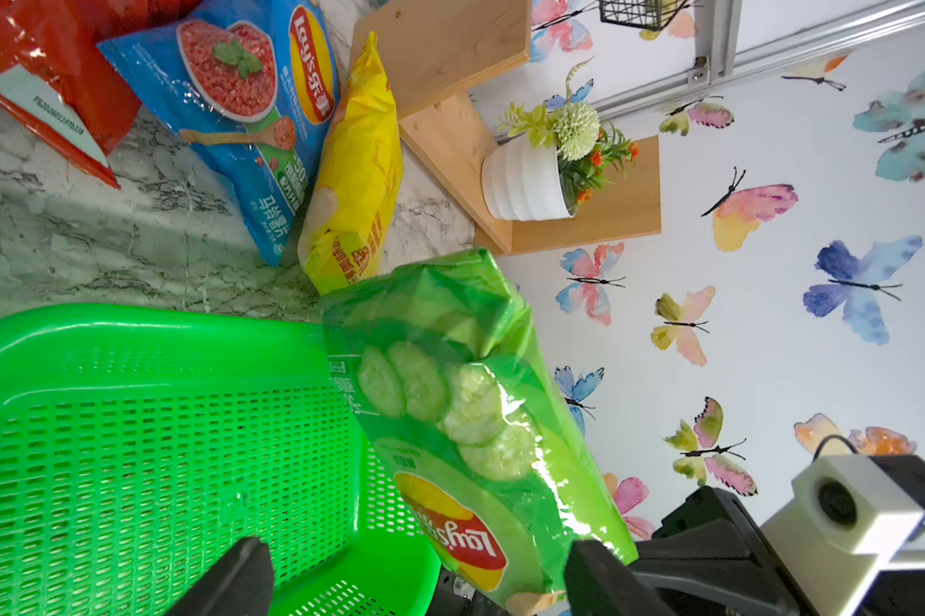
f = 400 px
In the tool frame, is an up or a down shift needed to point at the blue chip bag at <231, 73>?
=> up
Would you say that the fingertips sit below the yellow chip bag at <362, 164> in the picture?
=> Yes.
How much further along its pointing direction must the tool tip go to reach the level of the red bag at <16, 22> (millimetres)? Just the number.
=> 165
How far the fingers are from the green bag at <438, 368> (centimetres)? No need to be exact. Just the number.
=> 7
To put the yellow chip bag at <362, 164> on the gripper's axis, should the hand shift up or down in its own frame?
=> up
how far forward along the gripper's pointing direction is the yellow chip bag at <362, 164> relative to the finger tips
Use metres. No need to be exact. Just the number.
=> 0.30
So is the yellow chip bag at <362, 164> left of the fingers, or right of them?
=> left
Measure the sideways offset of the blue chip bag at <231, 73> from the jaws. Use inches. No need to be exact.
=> 5 to the left
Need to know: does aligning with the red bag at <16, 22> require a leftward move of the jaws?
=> Yes.
